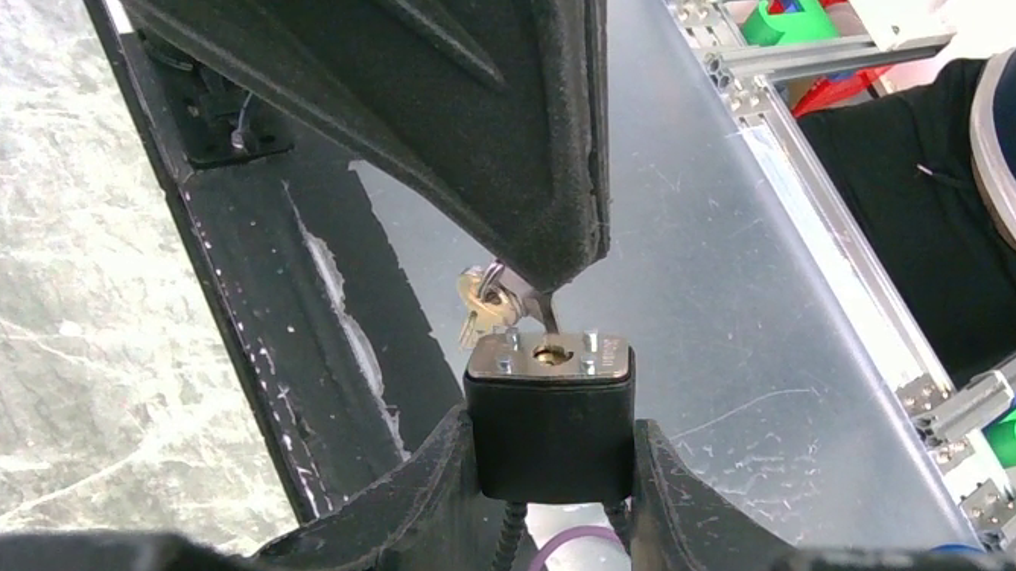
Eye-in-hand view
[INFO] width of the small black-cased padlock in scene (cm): 3
